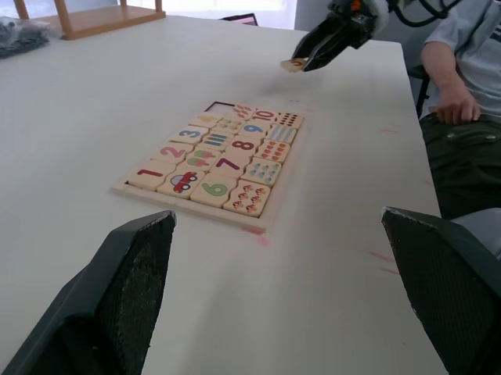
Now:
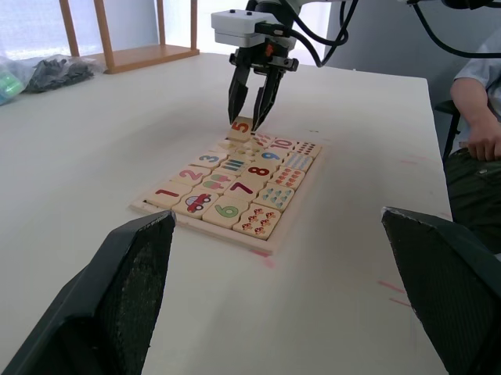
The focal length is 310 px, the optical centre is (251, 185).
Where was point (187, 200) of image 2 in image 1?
[172, 179]
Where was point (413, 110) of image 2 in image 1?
[390, 76]
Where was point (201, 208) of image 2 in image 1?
[188, 187]
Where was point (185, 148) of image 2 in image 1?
[162, 123]
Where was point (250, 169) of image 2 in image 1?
[234, 144]
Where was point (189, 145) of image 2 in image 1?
[167, 119]
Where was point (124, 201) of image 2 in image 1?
[103, 184]
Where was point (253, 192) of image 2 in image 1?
[239, 168]
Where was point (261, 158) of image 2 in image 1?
[244, 132]
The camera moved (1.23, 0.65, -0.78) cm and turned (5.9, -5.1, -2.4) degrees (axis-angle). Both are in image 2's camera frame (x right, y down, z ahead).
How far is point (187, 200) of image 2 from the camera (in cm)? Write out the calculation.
In image 1: (172, 179)
Lens distortion: small
Corrected for the turn = (172, 179) rotated by (-5.9, 5.1, 2.4) degrees = (200, 208)
Parallax in x = 200 - 187 = 13 px
Pixels from centre = 200 - 251 = -51 px
Depth = (focal length * move right - pixels from centre * move ahead) / parallax = (310 * 1.23 - (-51) * (-0.78)) / 13 = (381.3 - 39.78) / 13 = 341.52 / 13 = 26.3 cm
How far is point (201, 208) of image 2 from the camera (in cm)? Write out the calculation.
In image 1: (188, 187)
Lens distortion: small
Corrected for the turn = (188, 187) rotated by (-5.9, 5.1, 2.4) degrees = (215, 217)
Parallax in x = 215 - 201 = 14 px
Pixels from centre = 215 - 251 = -36 px
Depth = (focal length * move right - pixels from centre * move ahead) / parallax = (310 * 1.23 - (-36) * (-0.78)) / 14 = (381.3 - 28.08) / 14 = 353.22 / 14 = 25.2 cm
